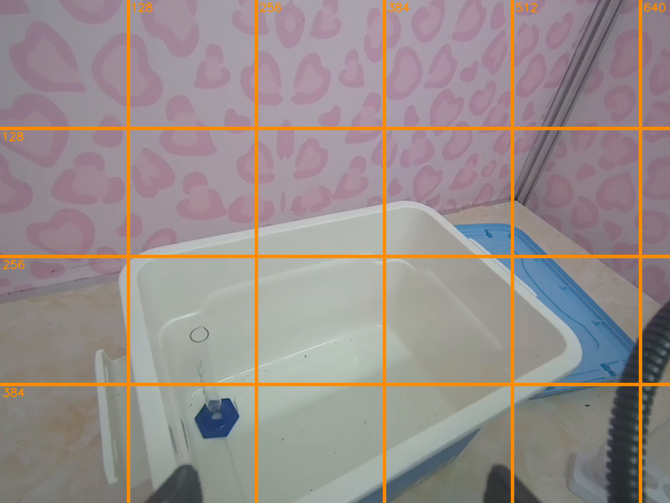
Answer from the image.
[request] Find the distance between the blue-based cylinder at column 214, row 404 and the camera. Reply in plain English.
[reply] Along the camera's viewing axis, the blue-based cylinder at column 214, row 404 is 0.400 m out.
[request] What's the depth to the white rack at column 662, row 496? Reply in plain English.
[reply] The range from the camera to the white rack at column 662, row 496 is 0.345 m.
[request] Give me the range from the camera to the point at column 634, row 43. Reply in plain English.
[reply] From the look of it, the point at column 634, row 43 is 0.692 m from the camera.
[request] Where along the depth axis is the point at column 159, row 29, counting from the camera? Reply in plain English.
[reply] The scene depth at the point at column 159, row 29 is 0.437 m.
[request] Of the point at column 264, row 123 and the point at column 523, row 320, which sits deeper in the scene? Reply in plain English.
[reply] Ranking the point at column 264, row 123 and the point at column 523, row 320 by depth, the farther comes out as the point at column 264, row 123.
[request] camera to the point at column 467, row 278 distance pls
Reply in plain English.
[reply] From where the picture was taken, the point at column 467, row 278 is about 0.395 m away.
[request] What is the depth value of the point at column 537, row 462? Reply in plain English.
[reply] Relative to the camera, the point at column 537, row 462 sits at a depth of 0.407 m.
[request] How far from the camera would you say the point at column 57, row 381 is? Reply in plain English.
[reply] The camera is separated from the point at column 57, row 381 by 0.405 m.
